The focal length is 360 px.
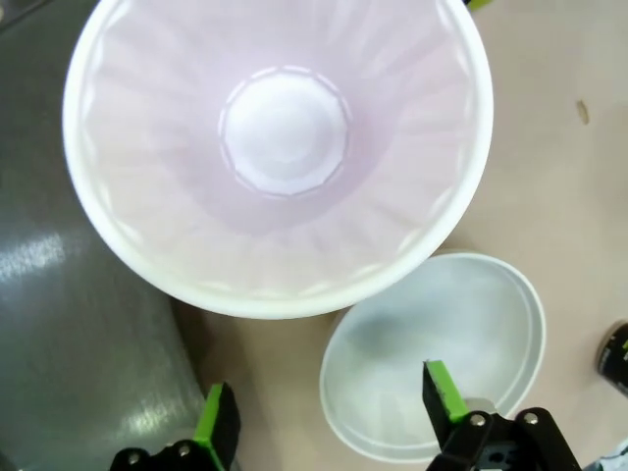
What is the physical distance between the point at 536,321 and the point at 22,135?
0.994 ft

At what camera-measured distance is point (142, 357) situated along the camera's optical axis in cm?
18.7

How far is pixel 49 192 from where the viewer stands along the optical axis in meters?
0.158

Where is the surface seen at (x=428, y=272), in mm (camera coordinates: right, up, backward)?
(68, -16, -191)

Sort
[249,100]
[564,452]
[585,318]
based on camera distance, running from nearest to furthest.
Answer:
[564,452] → [249,100] → [585,318]

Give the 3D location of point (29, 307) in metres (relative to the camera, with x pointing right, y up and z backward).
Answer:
(-0.170, -0.040, -0.170)

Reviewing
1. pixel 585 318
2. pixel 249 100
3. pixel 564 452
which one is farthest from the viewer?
pixel 585 318

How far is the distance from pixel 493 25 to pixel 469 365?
0.213 metres

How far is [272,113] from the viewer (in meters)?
0.164

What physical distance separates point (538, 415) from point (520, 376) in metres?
0.111

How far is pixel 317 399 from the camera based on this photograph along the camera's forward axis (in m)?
0.209

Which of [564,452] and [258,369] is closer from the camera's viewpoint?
[564,452]

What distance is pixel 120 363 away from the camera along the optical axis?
186 mm

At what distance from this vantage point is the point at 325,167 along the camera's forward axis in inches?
6.83

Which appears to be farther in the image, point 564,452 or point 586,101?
point 586,101

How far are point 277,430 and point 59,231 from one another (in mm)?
181

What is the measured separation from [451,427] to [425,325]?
11.3 centimetres

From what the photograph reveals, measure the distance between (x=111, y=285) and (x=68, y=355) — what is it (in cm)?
6.4

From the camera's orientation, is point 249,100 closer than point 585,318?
Yes

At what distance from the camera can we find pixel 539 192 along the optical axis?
0.199m

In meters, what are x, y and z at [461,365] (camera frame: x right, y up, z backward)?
(0.098, -0.077, -0.202)

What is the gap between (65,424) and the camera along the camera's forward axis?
19.1 centimetres

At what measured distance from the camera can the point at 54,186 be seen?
15.8cm
